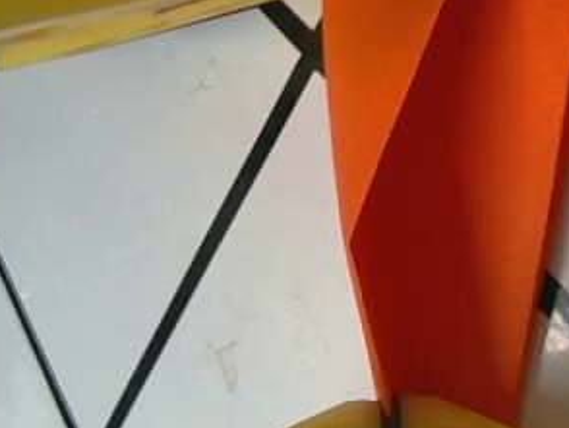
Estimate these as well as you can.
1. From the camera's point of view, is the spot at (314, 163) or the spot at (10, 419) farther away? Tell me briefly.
The spot at (10, 419) sits farther back.
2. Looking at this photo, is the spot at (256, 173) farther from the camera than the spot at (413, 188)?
yes
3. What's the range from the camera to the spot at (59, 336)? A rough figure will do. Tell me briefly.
Its depth is about 0.17 metres.
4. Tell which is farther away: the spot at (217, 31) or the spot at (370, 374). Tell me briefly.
The spot at (217, 31) is the farther one.
